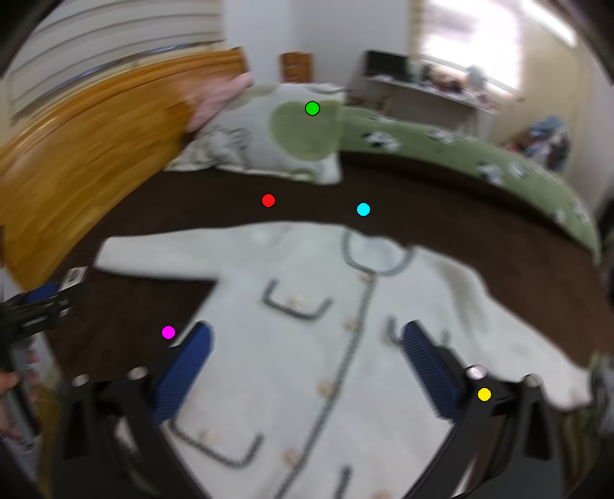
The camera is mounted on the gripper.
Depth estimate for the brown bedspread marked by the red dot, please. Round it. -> 0.63 metres.
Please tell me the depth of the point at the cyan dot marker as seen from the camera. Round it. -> 0.60 metres.
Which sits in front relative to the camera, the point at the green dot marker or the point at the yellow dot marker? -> The point at the yellow dot marker.
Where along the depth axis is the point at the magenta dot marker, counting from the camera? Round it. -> 0.35 metres.
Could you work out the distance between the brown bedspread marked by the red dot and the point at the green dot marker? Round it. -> 0.35 metres.
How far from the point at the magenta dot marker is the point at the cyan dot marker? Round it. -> 0.53 metres.
